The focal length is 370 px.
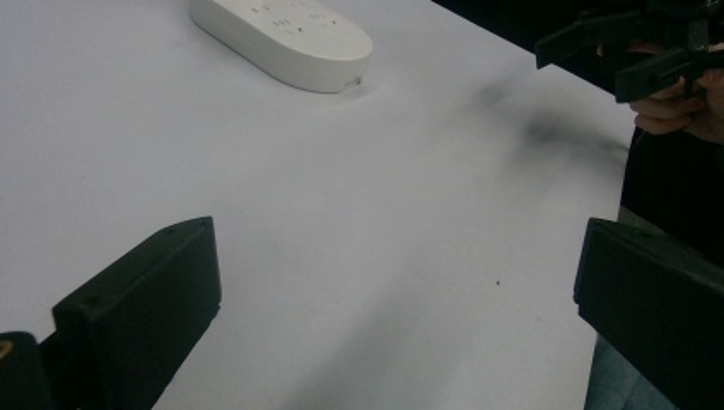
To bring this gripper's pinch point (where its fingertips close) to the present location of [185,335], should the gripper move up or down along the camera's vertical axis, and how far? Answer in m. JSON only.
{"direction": "down", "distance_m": 0.019}

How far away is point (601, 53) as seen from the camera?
1.048ft

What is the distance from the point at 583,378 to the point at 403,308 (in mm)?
100

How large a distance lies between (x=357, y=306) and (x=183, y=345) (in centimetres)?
11.7

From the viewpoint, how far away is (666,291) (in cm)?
6.7

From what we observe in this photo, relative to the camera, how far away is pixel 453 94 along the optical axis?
370 mm

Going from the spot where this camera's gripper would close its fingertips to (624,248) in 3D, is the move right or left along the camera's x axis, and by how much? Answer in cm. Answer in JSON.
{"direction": "right", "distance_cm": 4.4}

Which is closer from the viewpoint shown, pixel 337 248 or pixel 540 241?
pixel 337 248

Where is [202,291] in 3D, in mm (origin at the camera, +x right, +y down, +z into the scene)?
(-34, 18, 80)

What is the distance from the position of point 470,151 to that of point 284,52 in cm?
16.7

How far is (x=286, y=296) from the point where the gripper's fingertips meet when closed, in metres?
0.085

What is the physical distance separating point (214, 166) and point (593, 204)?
0.968ft

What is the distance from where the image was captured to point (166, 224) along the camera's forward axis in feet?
0.601

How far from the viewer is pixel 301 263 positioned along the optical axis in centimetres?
19.0

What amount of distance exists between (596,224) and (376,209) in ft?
0.510

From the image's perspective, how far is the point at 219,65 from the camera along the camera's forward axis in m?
0.286

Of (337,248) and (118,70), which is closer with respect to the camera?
(337,248)

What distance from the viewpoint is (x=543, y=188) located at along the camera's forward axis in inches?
11.90

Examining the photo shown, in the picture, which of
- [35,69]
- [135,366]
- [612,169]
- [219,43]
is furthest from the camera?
[612,169]

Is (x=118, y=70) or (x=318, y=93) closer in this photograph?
(x=118, y=70)

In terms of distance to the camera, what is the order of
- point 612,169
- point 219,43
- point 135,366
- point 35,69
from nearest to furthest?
1. point 135,366
2. point 35,69
3. point 219,43
4. point 612,169

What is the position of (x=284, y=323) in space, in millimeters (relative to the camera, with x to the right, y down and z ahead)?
(-35, 53, 166)

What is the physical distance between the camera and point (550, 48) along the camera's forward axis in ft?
1.044

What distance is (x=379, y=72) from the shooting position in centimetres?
35.6

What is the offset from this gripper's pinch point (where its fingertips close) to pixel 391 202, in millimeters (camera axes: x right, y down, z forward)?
(10, -9, 126)

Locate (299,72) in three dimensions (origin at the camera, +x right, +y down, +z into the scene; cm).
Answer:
(-4.8, -10.2, 28.4)

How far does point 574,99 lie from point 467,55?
14.4cm
